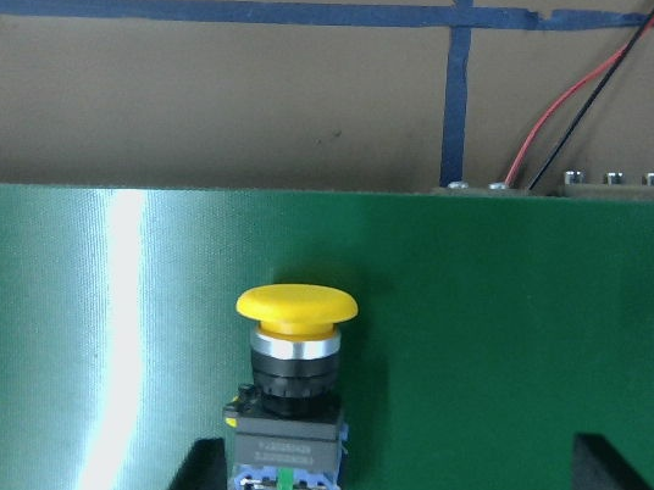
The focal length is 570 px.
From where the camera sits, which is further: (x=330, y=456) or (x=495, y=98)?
(x=495, y=98)

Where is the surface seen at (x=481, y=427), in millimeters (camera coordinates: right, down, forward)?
(56, 66, 203)

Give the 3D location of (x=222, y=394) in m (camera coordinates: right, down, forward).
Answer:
(-0.039, 0.055, 0.212)

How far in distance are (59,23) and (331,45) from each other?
5.27 inches

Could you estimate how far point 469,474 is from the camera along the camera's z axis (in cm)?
20.4

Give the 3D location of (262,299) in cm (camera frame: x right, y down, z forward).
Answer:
(-2.1, 1.8, 18.9)

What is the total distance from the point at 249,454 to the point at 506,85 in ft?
0.64

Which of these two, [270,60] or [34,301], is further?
[270,60]

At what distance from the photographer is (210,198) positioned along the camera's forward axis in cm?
20.8

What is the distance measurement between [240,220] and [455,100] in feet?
0.40

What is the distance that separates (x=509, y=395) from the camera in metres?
0.20

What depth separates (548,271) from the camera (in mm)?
198

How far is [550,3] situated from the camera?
0.847 ft

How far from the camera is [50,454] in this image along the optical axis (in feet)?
0.72

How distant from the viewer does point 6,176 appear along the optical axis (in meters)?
0.29

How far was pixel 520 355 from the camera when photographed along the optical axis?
0.20 metres

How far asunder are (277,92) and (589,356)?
17.9cm

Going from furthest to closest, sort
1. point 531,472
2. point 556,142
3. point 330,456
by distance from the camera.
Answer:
point 556,142, point 531,472, point 330,456

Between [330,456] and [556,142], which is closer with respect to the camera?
[330,456]

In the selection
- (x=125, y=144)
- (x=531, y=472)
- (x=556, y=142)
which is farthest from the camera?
(x=125, y=144)

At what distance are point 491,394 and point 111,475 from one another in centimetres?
14.5

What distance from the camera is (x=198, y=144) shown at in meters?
0.28

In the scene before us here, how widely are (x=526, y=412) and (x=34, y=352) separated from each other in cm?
18.4
